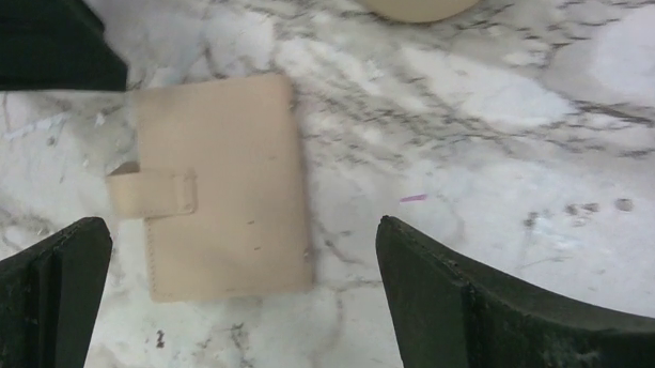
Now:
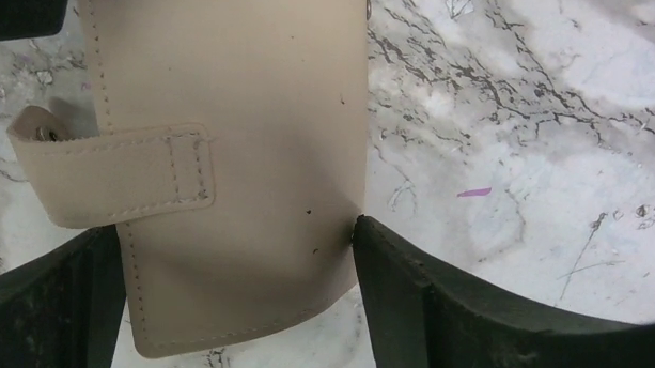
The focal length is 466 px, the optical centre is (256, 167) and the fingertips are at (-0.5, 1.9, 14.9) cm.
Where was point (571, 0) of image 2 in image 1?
[453, 59]
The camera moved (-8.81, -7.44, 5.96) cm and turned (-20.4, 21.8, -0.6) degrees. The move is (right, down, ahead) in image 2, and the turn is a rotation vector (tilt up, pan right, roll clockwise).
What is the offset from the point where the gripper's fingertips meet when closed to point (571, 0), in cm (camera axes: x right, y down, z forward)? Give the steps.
Same point in image 1: (453, 59)
Lens distortion: small
With the camera's turn undone = (453, 59) rotated by (20.4, -21.8, 0.6) degrees = (280, -121)
Shift in x = 280 - 571 = -291 px
Pixels from centre = 280 - 256 = 24 px
Depth = (focal length * move right - pixels from centre * move ahead) / shift = (466 * (-8.81) - 24 * 5.96) / (-291) = (-4105.46 - 143.04) / (-291) = -4248.5 / (-291) = 14.6 cm
Right of the camera = (x - centre x) * depth / focal length = (571 - 256) * 14.6 / 466 = 9.9 cm
Down from the camera = (y - centre y) * depth / focal length = (0 - 167) * 14.6 / 466 = -5.2 cm
From the fingertips = (right, down, depth) - fingertips = (9.9, -5.2, 14.6) - (-0.5, 1.9, 14.9) = (10.4, -7.1, -0.3) cm
Between the fingers? no
